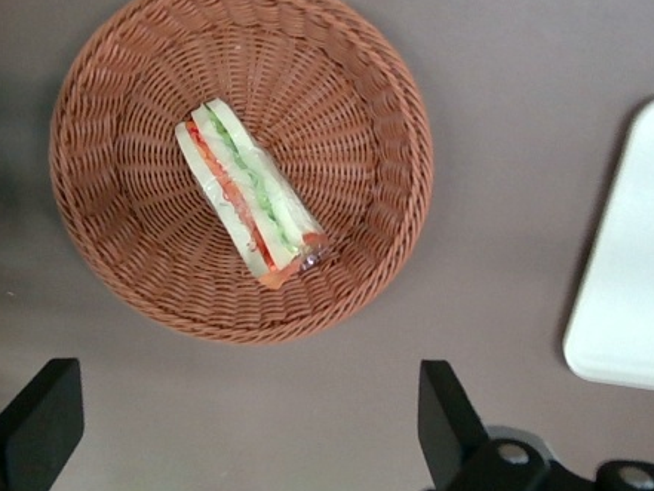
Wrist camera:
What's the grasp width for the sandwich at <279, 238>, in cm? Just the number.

5.3

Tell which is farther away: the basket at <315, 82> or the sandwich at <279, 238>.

basket

